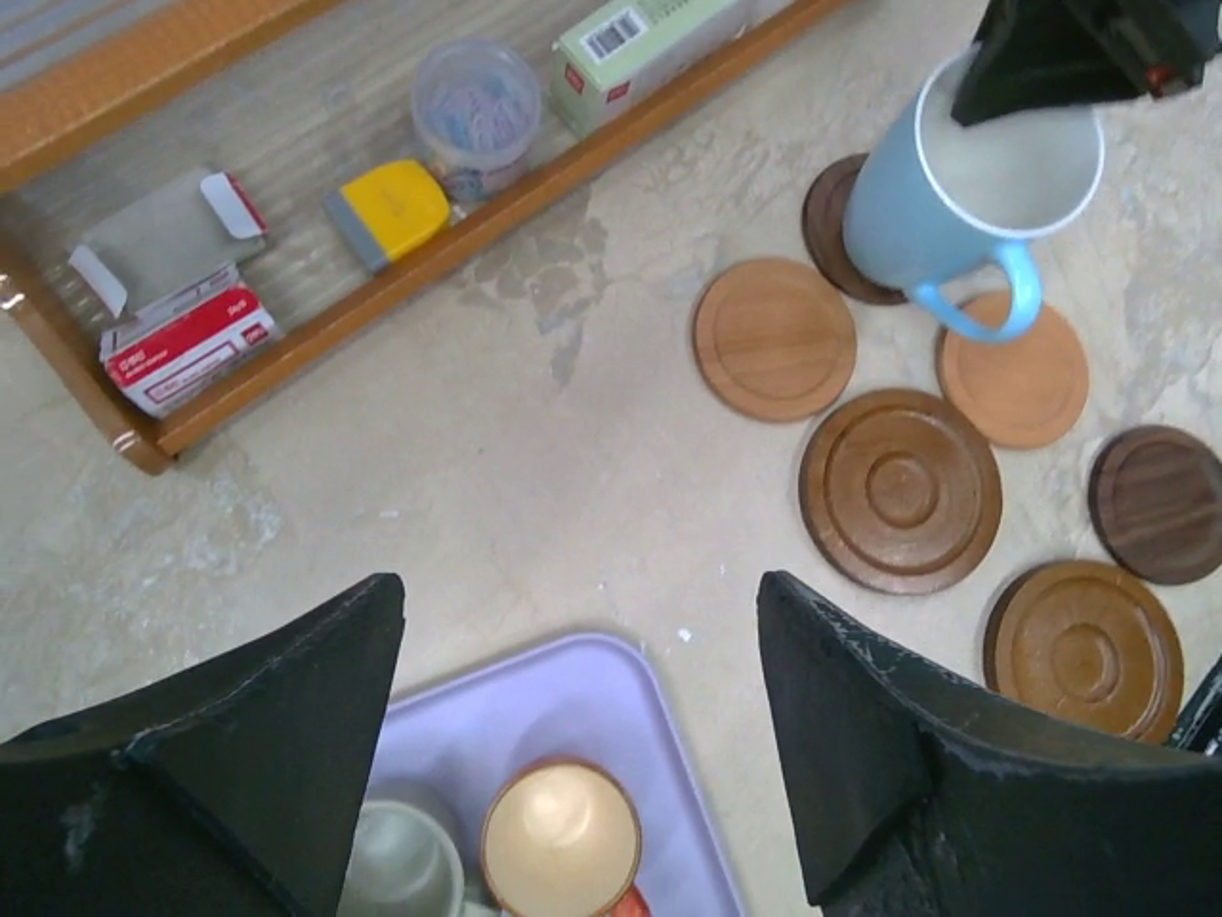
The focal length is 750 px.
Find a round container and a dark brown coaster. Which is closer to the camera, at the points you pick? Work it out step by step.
Round container: pixel (478, 100), depth ≈ 35.6 cm
Dark brown coaster: pixel (1156, 478), depth ≈ 41.3 cm
Depths: 35.6 < 41.3
Closer to the camera: round container
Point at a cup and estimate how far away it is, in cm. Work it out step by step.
Position in the image: (919, 230)
Edges: (878, 145), (1049, 234)
Span in pixels = sqrt((1049 - 878)^2 + (234 - 145)^2) = 193 px
Physical span ≈ 8.4 cm
Depth = focal length * physical span / span in pixels = 750 * 8.4 / 193 = 32.6 cm
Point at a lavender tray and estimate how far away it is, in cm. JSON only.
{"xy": [579, 696], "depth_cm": 35.8}
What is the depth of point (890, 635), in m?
0.386
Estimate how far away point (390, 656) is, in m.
0.140
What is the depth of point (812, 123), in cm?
42.6
